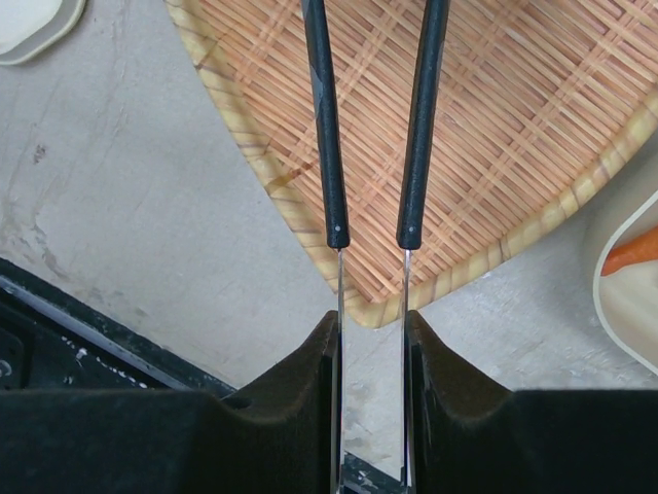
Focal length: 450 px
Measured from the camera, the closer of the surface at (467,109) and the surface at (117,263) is the surface at (467,109).
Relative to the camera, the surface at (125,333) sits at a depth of 0.327 metres.
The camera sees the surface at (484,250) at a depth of 0.190 metres.
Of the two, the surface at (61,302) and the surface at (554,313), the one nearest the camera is the surface at (554,313).
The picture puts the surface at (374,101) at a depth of 0.205 metres.
